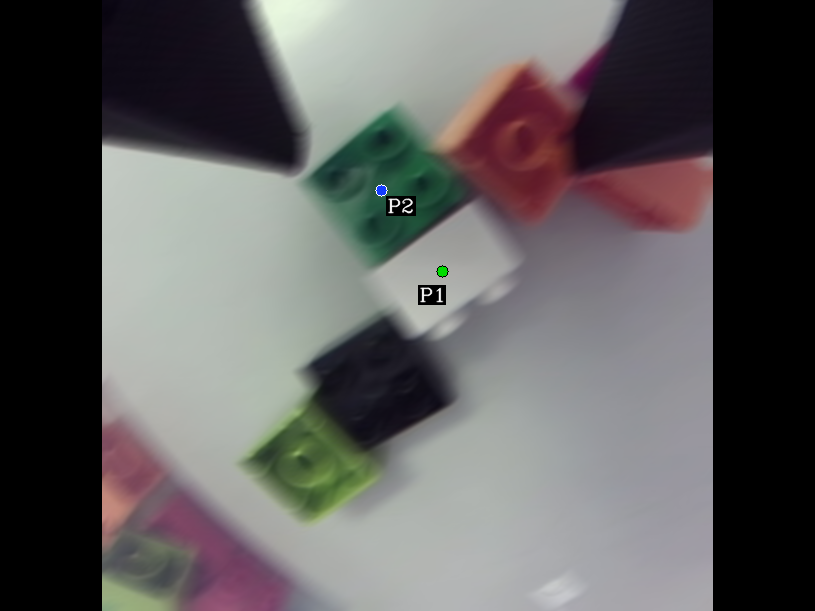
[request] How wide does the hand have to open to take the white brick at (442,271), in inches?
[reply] 0.8
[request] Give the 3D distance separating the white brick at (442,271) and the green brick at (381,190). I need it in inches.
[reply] 1.1
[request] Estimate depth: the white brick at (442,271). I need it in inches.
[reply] 4.2
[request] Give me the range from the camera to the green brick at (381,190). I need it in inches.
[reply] 4.5
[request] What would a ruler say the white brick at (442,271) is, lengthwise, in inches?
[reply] 1.2
